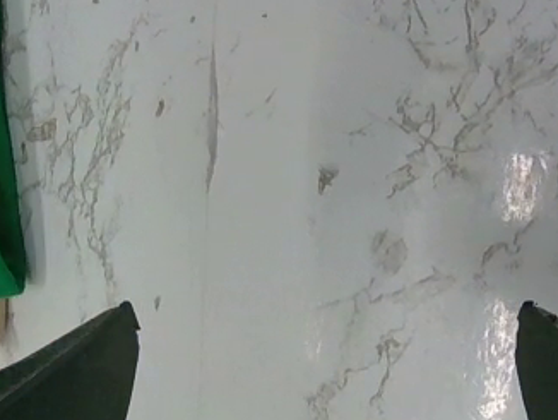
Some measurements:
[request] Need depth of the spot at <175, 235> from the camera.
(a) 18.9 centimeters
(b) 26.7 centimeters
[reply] (b) 26.7 centimeters
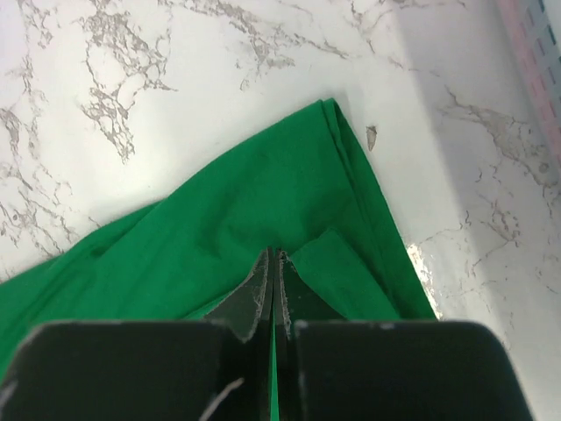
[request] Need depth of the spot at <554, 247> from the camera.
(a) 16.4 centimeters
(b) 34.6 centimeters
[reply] (a) 16.4 centimeters
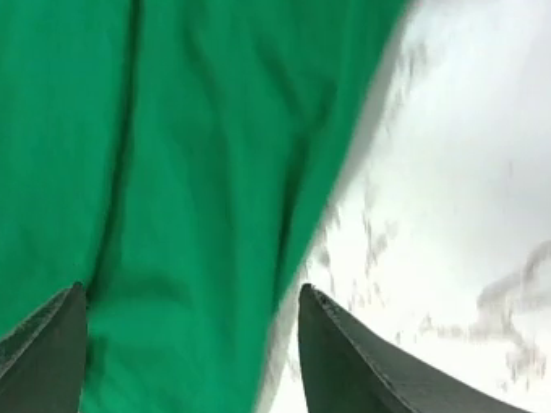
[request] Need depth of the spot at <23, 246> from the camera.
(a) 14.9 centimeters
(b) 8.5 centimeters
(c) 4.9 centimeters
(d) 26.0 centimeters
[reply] (d) 26.0 centimeters
